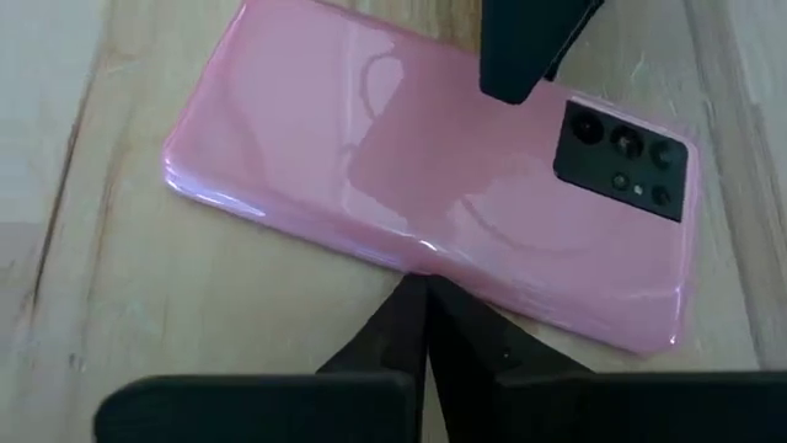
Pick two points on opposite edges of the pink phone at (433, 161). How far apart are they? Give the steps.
Real size ≈ 14.4 cm
Edge pixels: (201, 80), (692, 252)
Size in pixels = √((692 − 201)² + (252 − 80)²) = 520 px
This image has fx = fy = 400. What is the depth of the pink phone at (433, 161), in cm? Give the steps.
Depth = focal length × real size ÷ size in pixels = 400 × 14.4 ÷ 520 = 11.1 cm
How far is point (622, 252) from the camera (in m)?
0.109
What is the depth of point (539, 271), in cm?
10.5
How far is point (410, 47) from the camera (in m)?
0.119
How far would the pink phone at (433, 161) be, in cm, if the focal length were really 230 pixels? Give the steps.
Depth = focal length × real size ÷ size in pixels = 230 × 14.4 ÷ 520 = 6.4 cm
